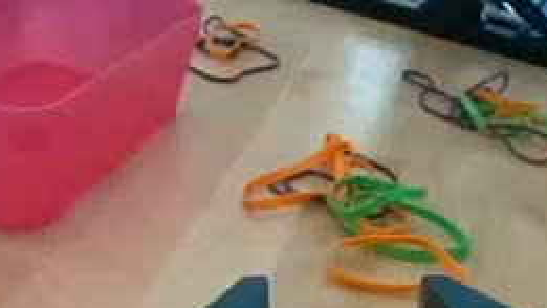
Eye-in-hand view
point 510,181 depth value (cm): 44
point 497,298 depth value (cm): 33
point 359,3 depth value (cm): 69
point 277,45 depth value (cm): 58
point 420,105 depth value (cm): 52
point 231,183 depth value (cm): 38
